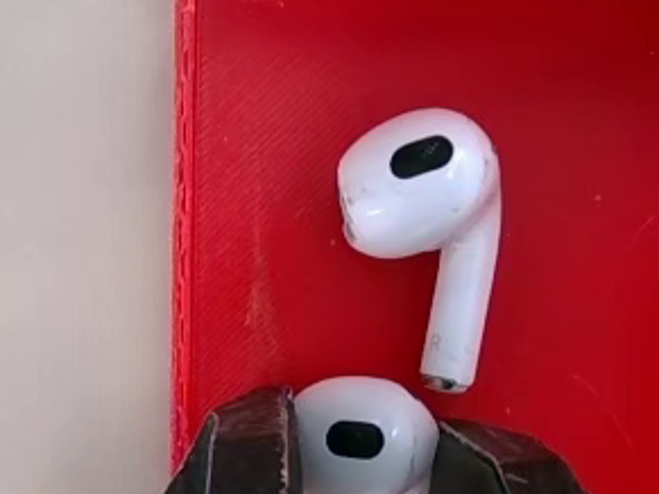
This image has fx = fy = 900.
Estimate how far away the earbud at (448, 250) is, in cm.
9.7
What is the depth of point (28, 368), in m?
0.103
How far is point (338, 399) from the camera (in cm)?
9.4
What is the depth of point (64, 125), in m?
0.098
